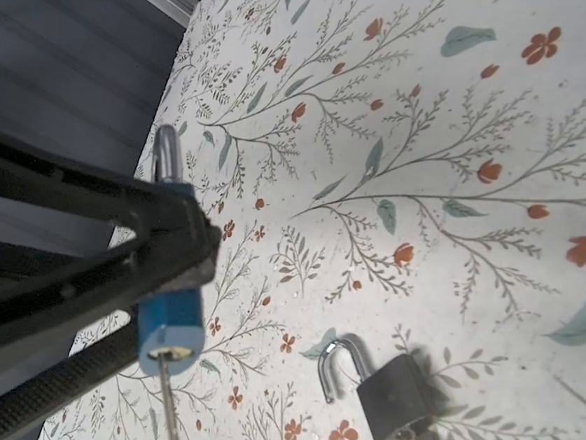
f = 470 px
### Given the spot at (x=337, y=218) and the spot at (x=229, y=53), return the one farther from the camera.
Farther: the spot at (x=229, y=53)

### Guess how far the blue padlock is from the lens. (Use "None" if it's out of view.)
0.096m, roughly.

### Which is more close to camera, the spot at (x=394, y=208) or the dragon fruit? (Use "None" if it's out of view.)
None

